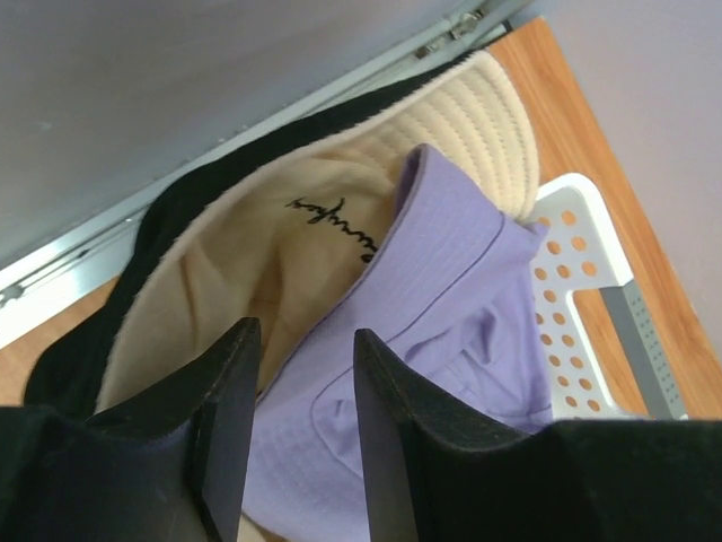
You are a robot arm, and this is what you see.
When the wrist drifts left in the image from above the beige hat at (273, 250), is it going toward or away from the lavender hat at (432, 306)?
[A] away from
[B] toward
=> [A]
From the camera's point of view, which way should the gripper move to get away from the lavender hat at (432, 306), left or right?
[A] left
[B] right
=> [A]
